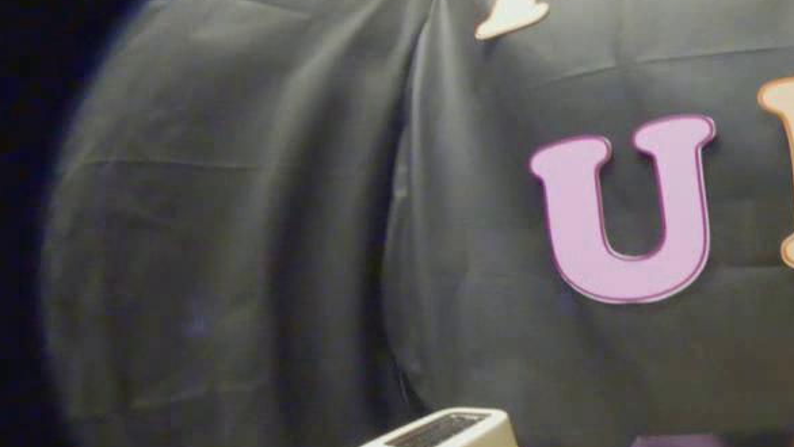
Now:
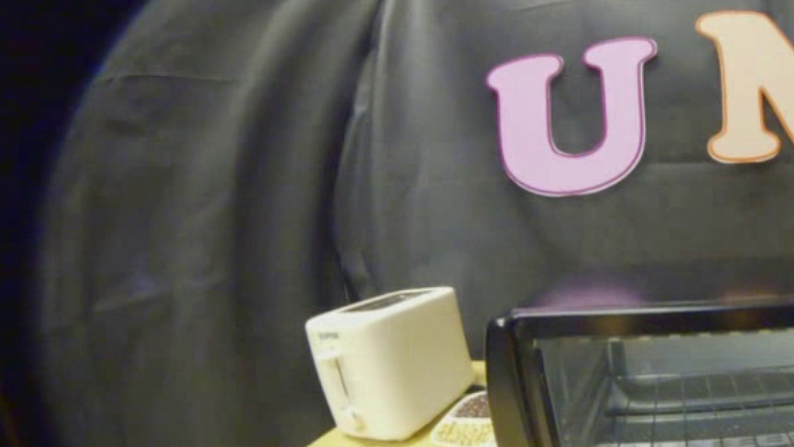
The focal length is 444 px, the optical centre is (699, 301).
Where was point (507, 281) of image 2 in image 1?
[567, 389]
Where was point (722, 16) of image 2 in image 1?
[787, 85]
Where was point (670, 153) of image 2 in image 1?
[738, 256]
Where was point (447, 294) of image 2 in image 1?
[502, 422]
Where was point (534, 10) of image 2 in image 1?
[574, 79]
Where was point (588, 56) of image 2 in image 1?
[639, 139]
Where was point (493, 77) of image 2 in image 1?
[537, 164]
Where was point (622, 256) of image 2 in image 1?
[692, 369]
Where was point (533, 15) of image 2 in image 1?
[573, 86]
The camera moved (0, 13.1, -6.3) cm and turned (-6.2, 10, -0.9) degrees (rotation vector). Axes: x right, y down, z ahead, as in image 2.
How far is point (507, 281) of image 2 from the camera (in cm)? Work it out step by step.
In image 1: (567, 389)
Lens distortion: too large to triangulate
Depth ≈ 72.5 cm
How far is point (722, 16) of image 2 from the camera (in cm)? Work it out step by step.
In image 1: (787, 85)
Lens distortion: too large to triangulate
Depth ≈ 62.2 cm
